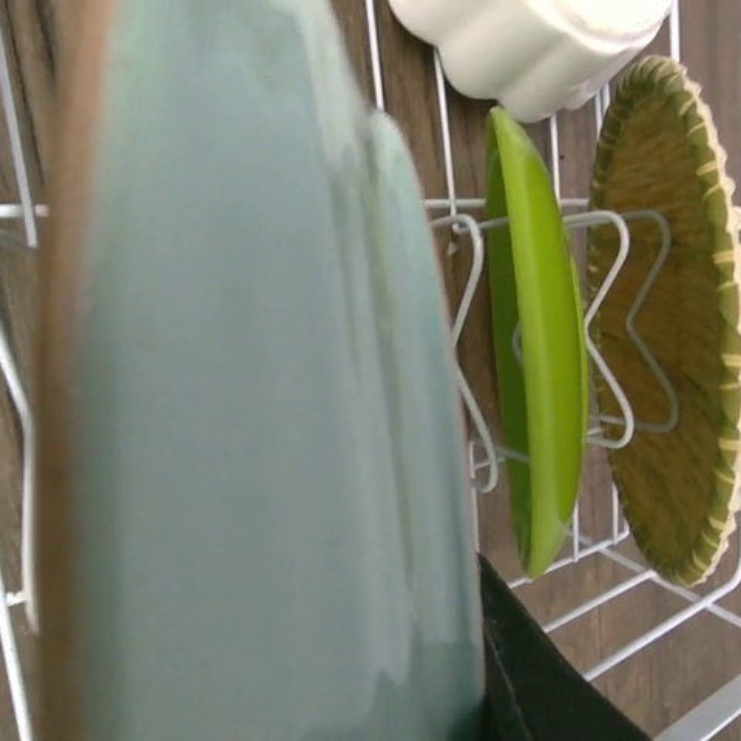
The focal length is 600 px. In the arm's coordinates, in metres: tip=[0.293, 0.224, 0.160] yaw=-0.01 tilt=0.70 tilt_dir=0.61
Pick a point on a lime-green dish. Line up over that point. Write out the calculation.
Lime-green dish: pixel (537, 355)
Going straight down, the gripper lands at: (176, 449)
Offset right in the picture ≈ 0.052 m
Offset up in the picture ≈ 0.036 m
Picture right, in the arm's axes = (cos(yaw), sin(yaw)) = (cos(-0.01), sin(-0.01)) = (1.000, -0.010)
Picture up, in the arm's axes = (-sin(yaw), cos(yaw)) = (0.010, 1.000)
Move = offset right × picture right + offset up × picture up = 0.052 × (1.000, -0.010) + 0.036 × (0.010, 1.000) = (0.052, 0.035) m
New position = tip + move = (0.293, 0.224) + (0.052, 0.035) = (0.345, 0.259) m
Distance to move = √(0.052² + 0.035²) = 0.063 m
Lined up to begin with (within 0.02 m)? 0.063 ≥ 0.02, so no
